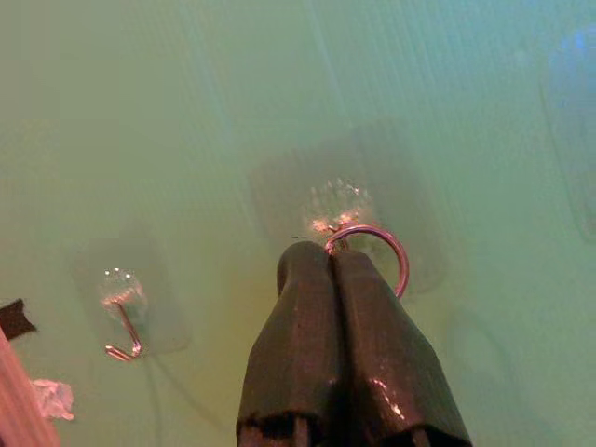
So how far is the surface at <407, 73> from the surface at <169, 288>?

4.6 inches

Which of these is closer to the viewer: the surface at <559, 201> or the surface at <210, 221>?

the surface at <559, 201>

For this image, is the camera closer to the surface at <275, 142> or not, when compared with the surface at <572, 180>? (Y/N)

N

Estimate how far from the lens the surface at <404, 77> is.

4.2 inches

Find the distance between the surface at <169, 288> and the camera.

6.0 inches

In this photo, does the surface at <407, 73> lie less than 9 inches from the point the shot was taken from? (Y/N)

Y

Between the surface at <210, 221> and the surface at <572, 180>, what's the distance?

4.4 inches

